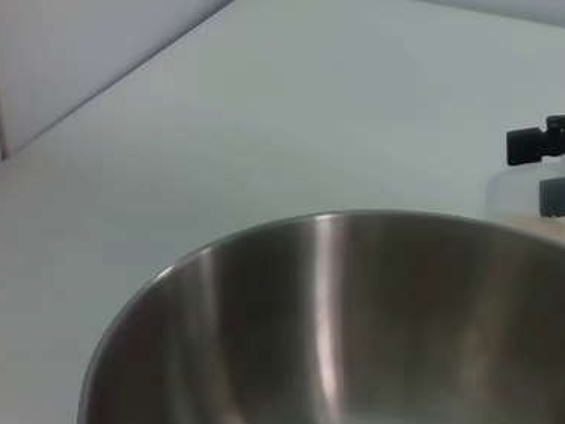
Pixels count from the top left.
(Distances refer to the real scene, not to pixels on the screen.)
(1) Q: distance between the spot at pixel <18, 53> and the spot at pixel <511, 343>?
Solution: I'd say 34.9 centimeters.
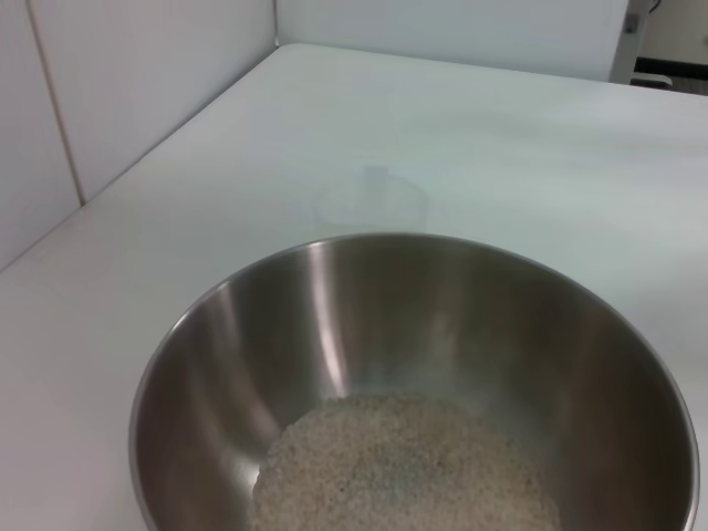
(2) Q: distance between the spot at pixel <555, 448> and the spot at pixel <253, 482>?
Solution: I'd say 15.2 centimeters.
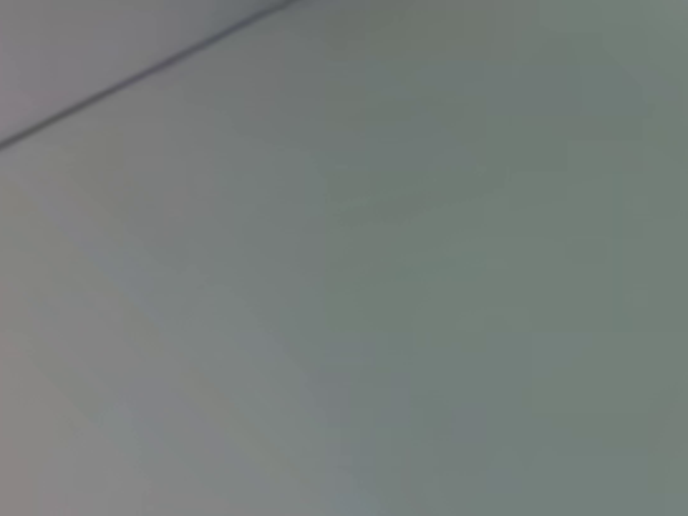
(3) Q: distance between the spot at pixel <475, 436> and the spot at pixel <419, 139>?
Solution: I'd say 9.2 centimeters.
